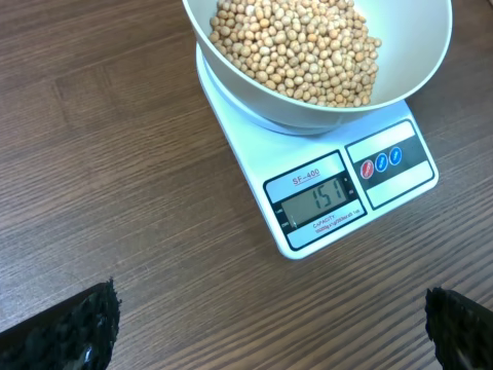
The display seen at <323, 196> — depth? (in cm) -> 25cm
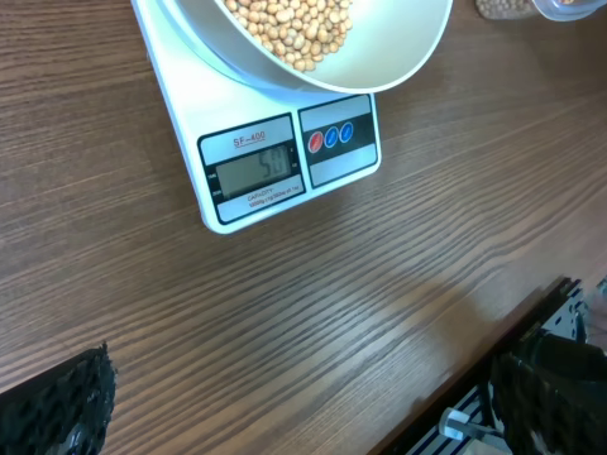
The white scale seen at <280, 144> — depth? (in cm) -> 27cm
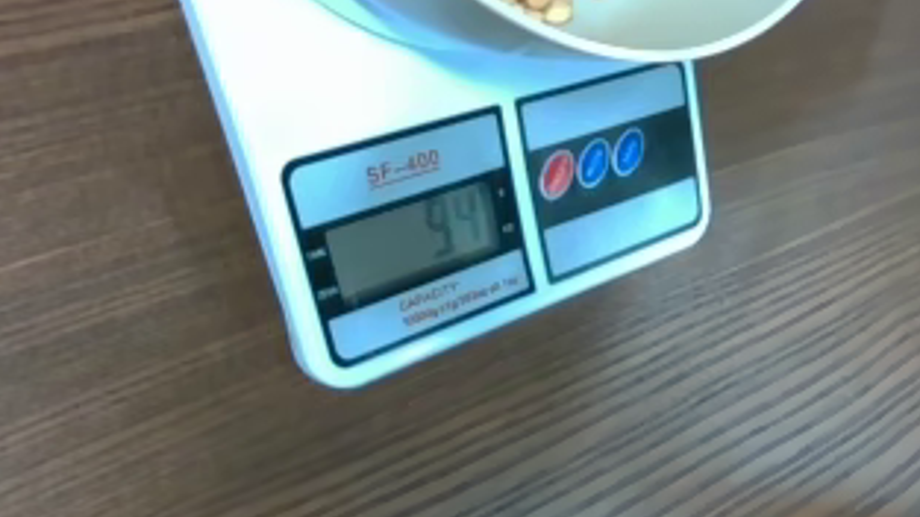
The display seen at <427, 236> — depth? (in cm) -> 26cm
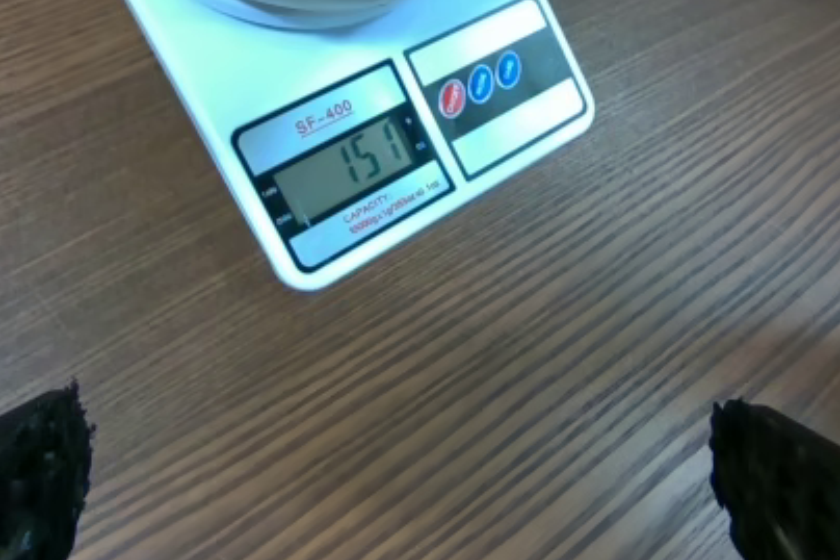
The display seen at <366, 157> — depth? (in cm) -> 25cm
